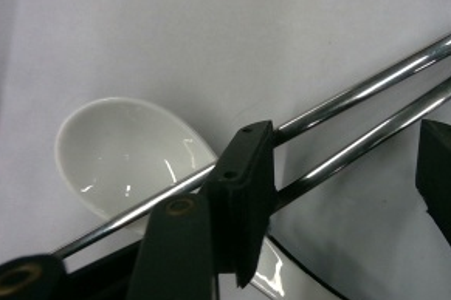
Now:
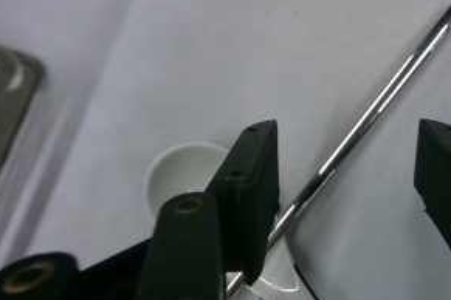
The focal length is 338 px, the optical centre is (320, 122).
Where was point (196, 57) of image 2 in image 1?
[106, 10]
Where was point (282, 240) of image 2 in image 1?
hidden
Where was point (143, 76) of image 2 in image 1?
[54, 45]
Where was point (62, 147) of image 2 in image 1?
out of view
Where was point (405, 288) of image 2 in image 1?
[397, 226]
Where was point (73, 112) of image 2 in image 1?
out of view
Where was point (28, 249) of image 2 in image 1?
out of view
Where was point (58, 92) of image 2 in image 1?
out of view
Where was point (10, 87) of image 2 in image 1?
out of view
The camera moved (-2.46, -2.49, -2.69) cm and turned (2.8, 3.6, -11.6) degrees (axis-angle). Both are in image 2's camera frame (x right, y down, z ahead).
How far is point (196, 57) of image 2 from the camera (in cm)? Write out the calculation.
Same point in image 1: (106, 10)
Lens distortion: small
Without the rotation = (106, 10) rotated by (-2.8, -3.6, 11.6) degrees = (106, -20)
Shift in x = 106 - 196 = -90 px
Pixels from centre = 106 - 320 = -214 px
Depth = (focal length * move right - pixels from centre * move ahead) / shift = (338 * (-2.46) - (-214) * (-2.69)) / (-90) = (-831.48 - 575.66) / (-90) = -1407.14 / (-90) = 15.6 cm
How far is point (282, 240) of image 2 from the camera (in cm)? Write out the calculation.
Same point in image 1: hidden, so can't triangulate
Depth ~ 13.8 cm
